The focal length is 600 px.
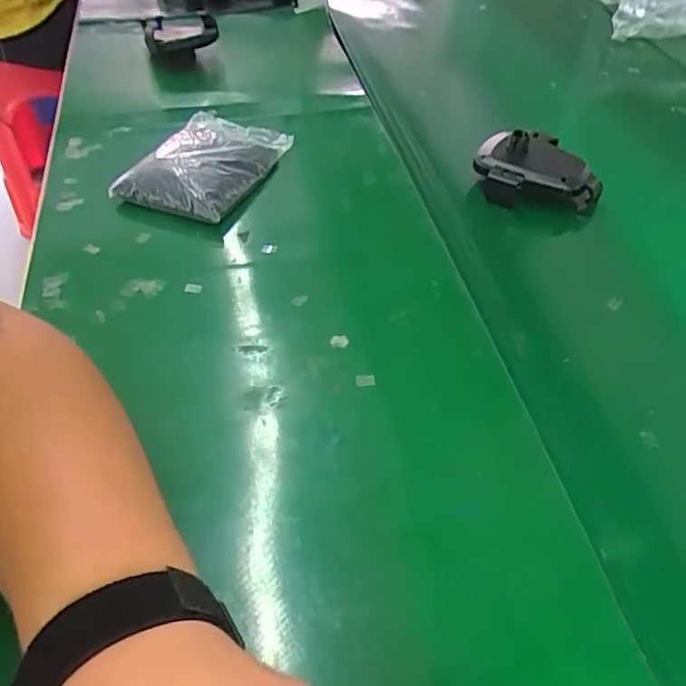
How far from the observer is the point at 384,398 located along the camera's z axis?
1.296ft

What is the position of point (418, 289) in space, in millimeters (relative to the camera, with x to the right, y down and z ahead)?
(59, -42, 463)

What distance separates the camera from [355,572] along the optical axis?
1.050ft

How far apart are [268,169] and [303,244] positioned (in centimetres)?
9.3

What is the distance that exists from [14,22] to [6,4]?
3.0 centimetres

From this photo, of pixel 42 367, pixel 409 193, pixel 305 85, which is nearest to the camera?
pixel 42 367

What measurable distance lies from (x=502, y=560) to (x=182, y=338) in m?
0.266

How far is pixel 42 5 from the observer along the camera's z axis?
102.2 centimetres

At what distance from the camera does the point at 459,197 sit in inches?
22.40

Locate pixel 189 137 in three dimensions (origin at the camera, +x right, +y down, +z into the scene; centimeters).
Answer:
(-14.7, -19.7, 57.1)

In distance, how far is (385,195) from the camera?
550 millimetres

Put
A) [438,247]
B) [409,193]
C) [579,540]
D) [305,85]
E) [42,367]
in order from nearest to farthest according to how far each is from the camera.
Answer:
[42,367]
[579,540]
[438,247]
[409,193]
[305,85]

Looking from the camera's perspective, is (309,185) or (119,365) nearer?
(119,365)

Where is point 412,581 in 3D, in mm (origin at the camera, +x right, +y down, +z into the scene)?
(37, 127, 317)

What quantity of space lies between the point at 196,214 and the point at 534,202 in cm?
30.3

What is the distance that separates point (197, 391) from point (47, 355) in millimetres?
121

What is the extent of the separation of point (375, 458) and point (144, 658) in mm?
202

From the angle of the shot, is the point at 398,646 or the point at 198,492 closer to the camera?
the point at 398,646

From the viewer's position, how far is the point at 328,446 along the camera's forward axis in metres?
0.371

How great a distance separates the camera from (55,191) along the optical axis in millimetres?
546

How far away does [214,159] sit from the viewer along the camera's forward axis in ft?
1.751

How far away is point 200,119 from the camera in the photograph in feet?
2.000

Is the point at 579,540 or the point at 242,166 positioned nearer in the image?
the point at 579,540
